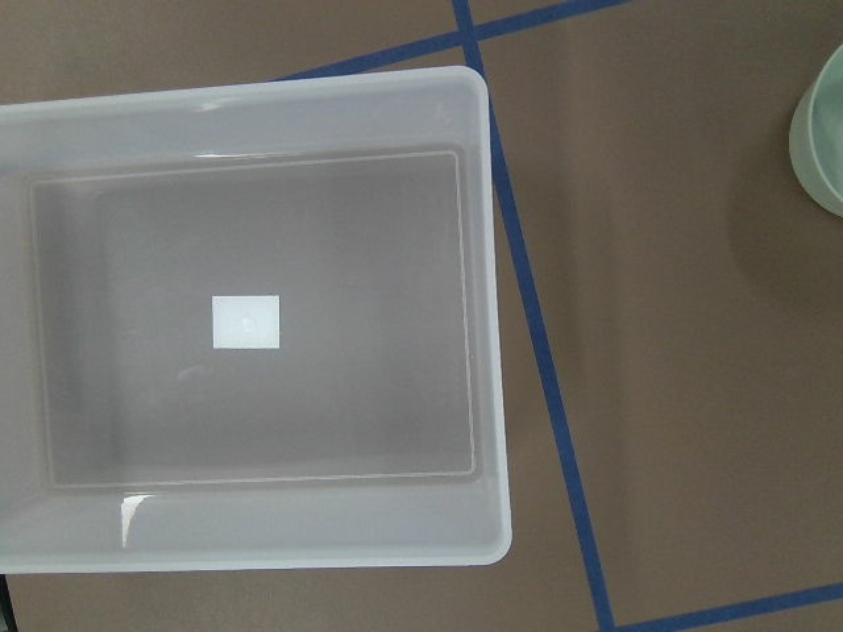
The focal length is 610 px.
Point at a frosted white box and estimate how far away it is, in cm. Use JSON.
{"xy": [329, 200], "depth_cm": 39.6}
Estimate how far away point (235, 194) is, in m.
0.400
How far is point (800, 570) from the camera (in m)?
0.381
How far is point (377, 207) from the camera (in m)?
0.394
